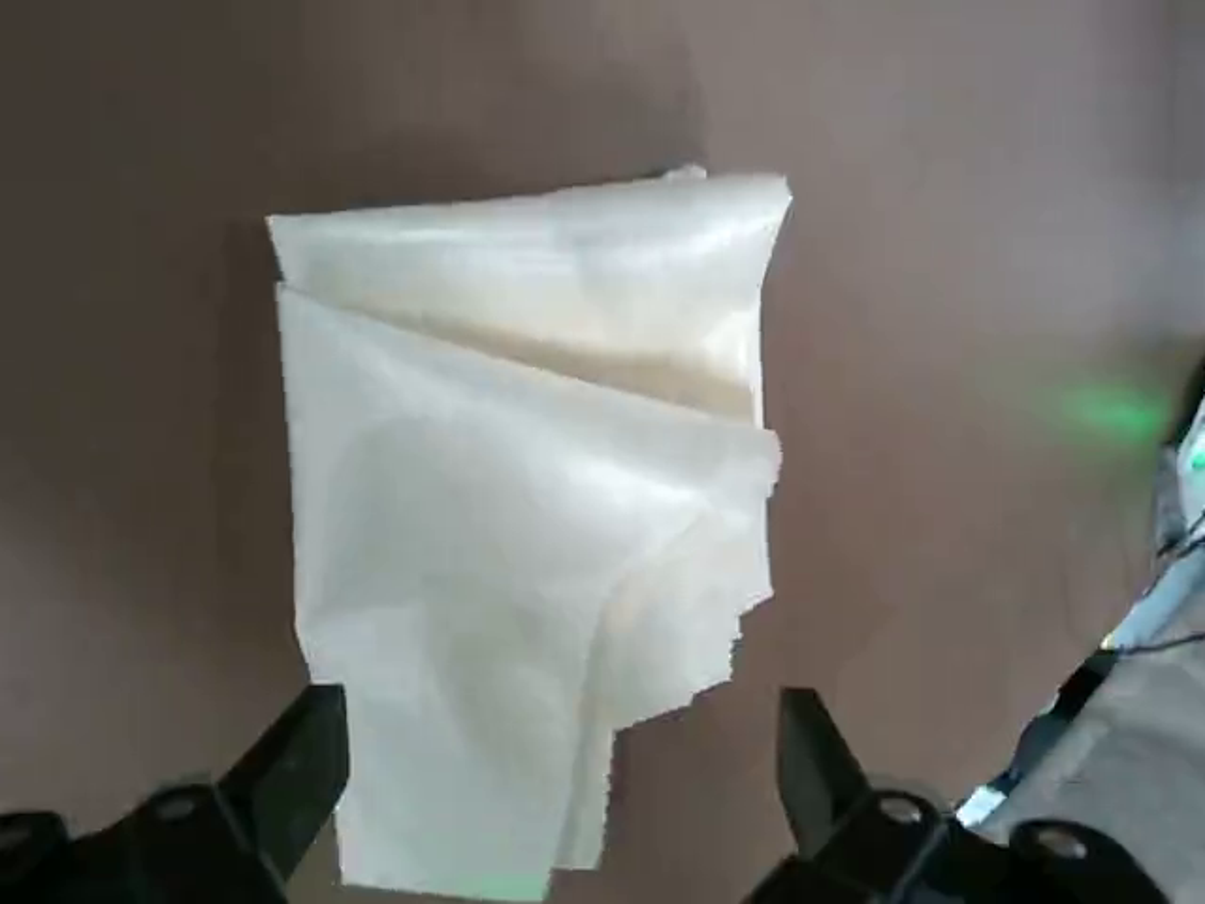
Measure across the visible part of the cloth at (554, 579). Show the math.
Real span ≈ 23.5 cm
Opposite edges: (528, 198), (574, 869)
Apparent span = √((574 - 528)² + (869 - 198)²) = 673 px
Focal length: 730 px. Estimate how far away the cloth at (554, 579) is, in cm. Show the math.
Depth = focal length × real span / apparent span = 730 × 23.5 / 673 = 25.5 cm
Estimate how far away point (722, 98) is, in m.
0.30
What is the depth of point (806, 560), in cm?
41.9
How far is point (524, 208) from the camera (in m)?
0.23
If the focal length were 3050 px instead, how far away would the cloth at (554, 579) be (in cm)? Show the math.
Depth = focal length × real span / apparent span = 3050 × 23.5 / 673 = 106.5 cm
